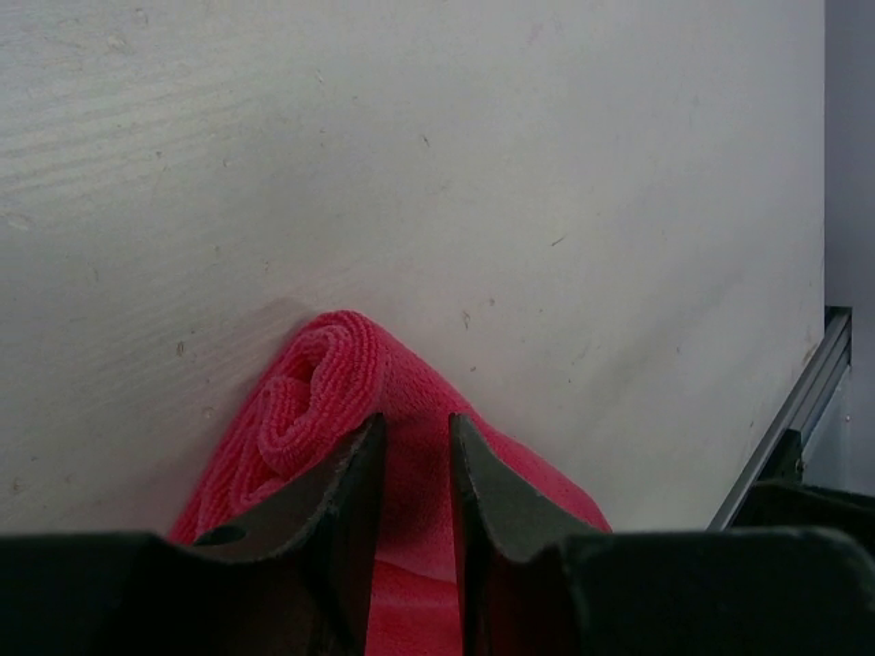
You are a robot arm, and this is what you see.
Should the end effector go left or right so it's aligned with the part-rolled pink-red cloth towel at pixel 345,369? Left
